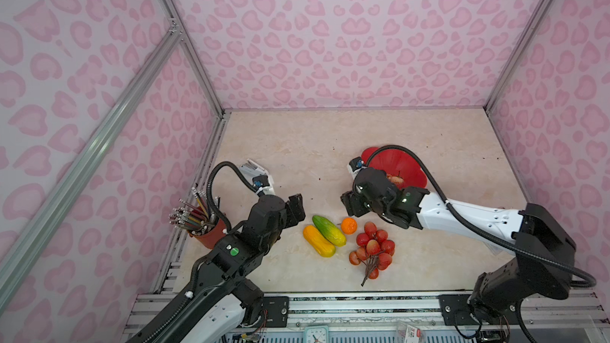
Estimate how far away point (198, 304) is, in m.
0.473
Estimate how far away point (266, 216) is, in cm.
56.0
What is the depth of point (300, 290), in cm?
79.0
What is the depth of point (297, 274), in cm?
80.3
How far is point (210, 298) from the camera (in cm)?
48.8
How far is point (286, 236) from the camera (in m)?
0.887
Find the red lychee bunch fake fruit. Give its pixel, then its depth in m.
(374, 250), 0.766 m
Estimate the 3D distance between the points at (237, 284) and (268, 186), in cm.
22.5
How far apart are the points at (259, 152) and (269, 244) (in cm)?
54.8
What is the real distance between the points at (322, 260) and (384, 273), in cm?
18.4
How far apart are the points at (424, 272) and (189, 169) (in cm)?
88.5
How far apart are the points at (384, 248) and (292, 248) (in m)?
0.280
